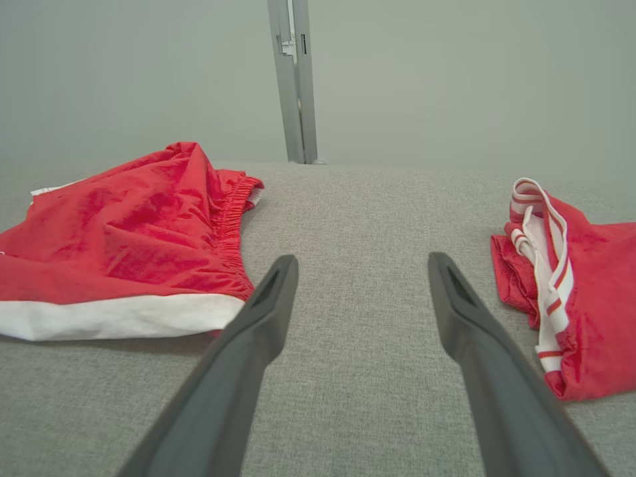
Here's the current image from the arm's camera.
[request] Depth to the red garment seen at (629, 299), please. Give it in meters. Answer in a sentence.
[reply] Along the camera's viewing axis, the red garment seen at (629, 299) is 0.184 m out.
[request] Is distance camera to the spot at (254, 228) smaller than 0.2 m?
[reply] Nope.
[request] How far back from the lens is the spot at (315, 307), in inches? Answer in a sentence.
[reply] Measured from the camera, the spot at (315, 307) is 9.1 in away.
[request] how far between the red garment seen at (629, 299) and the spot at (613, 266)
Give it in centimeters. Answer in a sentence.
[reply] As the crow flies, the red garment seen at (629, 299) to the spot at (613, 266) is 3.2 cm.
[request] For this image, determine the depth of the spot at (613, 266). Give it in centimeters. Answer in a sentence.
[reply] From where the picture was taken, the spot at (613, 266) is about 20.8 cm away.
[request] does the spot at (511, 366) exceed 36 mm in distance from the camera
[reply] Yep.
